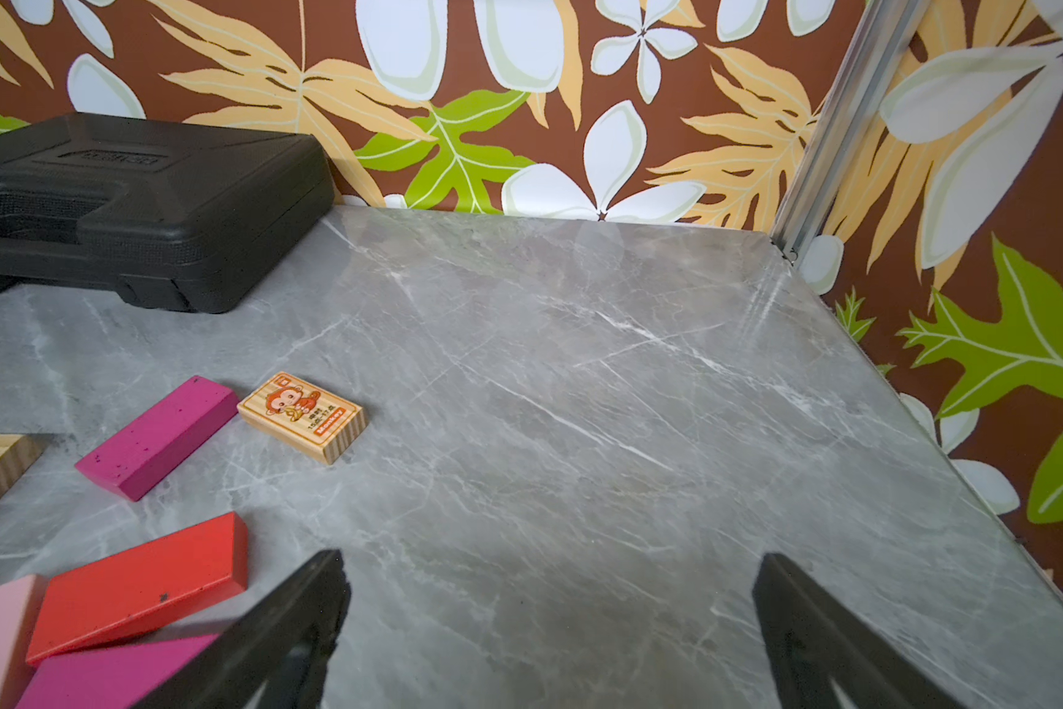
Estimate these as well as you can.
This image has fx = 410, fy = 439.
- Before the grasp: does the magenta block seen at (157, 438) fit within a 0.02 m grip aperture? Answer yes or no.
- no
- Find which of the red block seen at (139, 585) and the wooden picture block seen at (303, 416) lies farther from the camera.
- the wooden picture block
